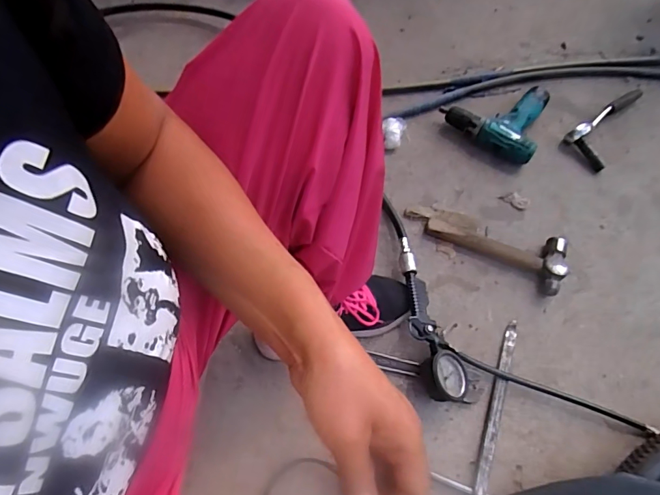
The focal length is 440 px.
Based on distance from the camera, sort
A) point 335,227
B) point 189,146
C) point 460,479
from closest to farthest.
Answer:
point 189,146
point 335,227
point 460,479

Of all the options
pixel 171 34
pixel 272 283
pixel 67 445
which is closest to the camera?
pixel 67 445

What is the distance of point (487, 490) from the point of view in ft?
2.049

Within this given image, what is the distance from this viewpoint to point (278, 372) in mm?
684

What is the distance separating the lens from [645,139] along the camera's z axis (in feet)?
2.989

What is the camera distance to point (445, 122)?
0.893 metres

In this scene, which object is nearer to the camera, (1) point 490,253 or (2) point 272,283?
(2) point 272,283

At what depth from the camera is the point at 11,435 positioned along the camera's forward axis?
6.57 inches

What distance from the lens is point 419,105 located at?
0.899 meters

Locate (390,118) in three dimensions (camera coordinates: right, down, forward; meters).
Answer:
(0.120, -0.255, 0.864)

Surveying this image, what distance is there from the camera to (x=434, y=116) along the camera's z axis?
35.27 inches

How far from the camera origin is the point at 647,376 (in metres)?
0.720

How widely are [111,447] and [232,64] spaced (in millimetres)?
298

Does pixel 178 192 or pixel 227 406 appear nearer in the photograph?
pixel 178 192

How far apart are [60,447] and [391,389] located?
0.181 metres

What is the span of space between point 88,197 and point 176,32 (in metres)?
0.933

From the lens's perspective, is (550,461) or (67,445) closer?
(67,445)

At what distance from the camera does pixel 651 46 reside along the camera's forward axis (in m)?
1.052

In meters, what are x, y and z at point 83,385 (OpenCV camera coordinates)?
(-0.112, 0.062, 0.197)

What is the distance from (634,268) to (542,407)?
0.328m

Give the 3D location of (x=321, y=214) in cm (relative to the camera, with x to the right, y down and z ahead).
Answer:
(-0.8, -3.2, 42.4)

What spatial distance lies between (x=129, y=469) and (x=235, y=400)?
1.506ft

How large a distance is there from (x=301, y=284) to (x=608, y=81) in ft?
3.327
